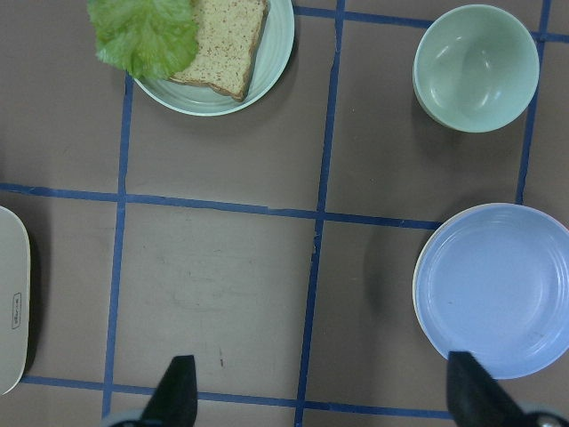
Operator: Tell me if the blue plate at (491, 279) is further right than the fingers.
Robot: Yes
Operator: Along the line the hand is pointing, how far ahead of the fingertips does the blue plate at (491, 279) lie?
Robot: 0.343 m
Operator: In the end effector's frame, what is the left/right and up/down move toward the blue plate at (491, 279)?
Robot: 0.236 m right, then 0.061 m down
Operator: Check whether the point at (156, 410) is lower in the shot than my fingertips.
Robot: Yes
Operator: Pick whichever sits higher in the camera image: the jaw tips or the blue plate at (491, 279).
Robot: The blue plate at (491, 279)
